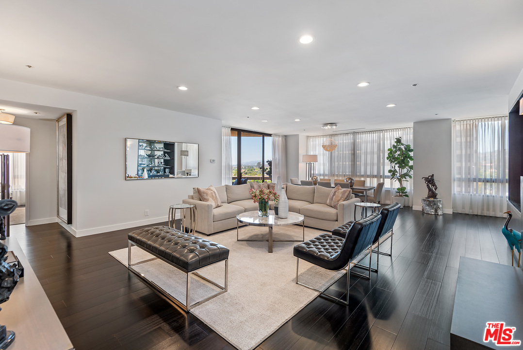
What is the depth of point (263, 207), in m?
4.215
